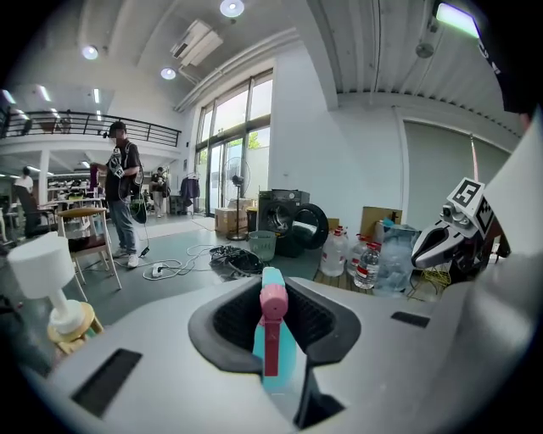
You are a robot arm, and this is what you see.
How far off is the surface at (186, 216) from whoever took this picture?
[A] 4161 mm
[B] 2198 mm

[A]

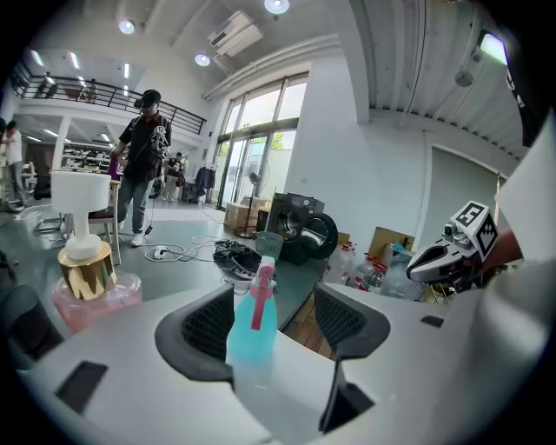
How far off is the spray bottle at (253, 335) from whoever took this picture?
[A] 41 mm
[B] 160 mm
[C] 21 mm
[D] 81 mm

[B]

